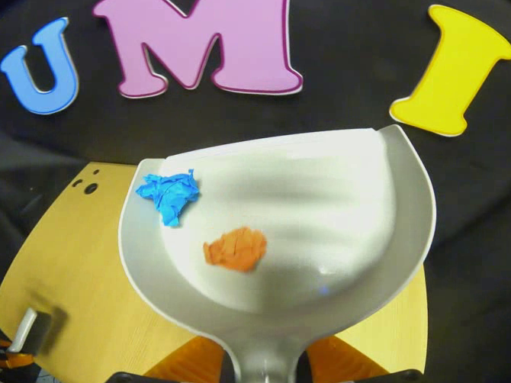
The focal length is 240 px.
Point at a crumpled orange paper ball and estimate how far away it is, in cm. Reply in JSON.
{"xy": [236, 248], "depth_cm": 17.2}
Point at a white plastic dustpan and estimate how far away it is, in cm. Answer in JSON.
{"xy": [308, 211], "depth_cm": 17.3}
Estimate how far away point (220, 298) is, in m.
0.151
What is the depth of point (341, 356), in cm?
9.0
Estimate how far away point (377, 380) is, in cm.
6.3
